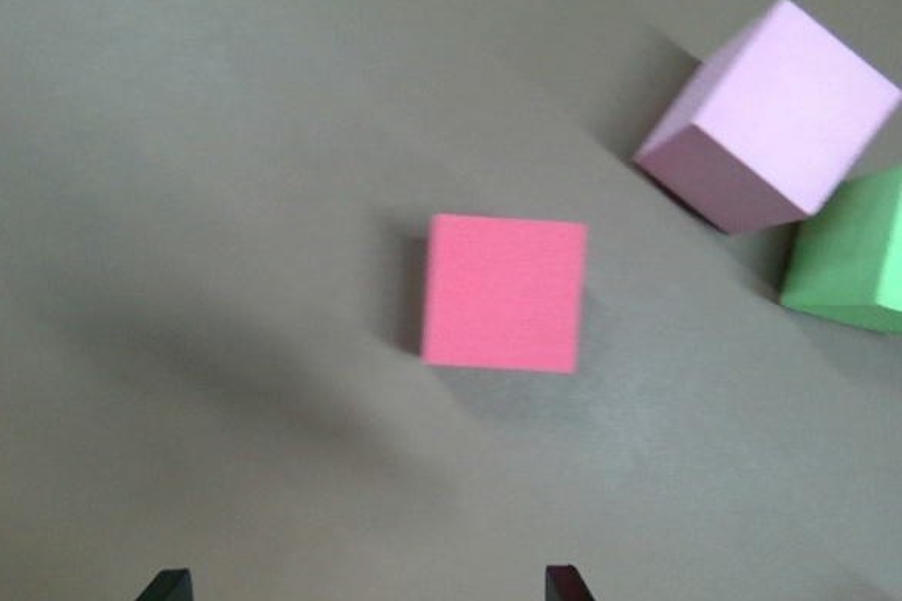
Q: Seen from the camera, in which direction would pushing the pink block at (x=505, y=276) sideways never bring it nearer to the green block at (x=845, y=270): left or right?
A: left
Q: To shove the green block at (x=845, y=270) toward the middle of the image, which side of it do you press on, left or right?
A: right
